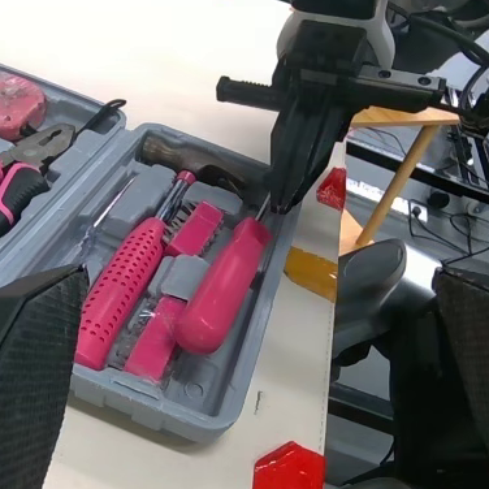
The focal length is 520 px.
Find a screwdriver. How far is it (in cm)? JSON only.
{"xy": [206, 320], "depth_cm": 22.7}
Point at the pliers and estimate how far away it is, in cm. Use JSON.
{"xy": [12, 176], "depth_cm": 27.5}
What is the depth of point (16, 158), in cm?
29.4
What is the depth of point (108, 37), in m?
0.484
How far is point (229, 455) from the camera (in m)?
0.210
